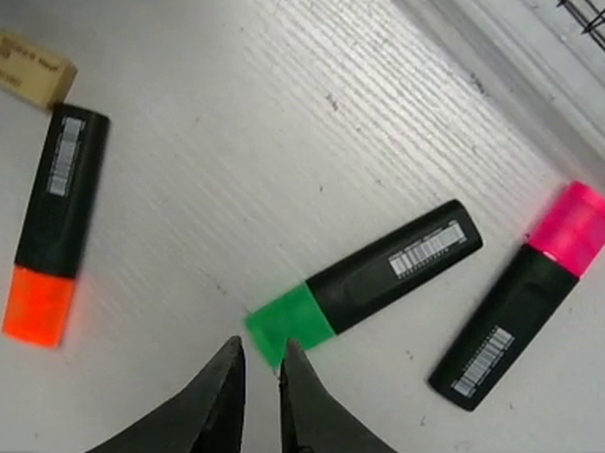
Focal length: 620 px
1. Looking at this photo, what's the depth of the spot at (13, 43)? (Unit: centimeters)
I'd estimate 26.4 centimeters.
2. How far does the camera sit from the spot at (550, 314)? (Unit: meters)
Roughly 0.259 meters.
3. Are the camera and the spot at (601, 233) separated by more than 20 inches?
no
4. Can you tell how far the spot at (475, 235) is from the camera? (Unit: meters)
I'd say 0.260 meters.
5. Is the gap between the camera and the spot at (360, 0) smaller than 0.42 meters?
yes
